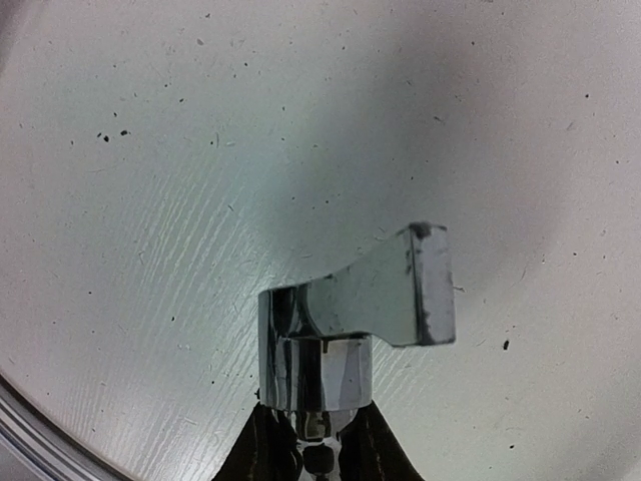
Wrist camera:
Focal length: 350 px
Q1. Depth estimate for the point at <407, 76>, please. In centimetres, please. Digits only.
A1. 12.4

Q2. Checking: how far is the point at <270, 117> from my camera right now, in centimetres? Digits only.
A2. 13.3

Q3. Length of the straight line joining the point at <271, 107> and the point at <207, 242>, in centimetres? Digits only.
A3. 6.4

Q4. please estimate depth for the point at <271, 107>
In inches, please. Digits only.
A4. 5.2

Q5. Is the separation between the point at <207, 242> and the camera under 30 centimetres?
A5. Yes

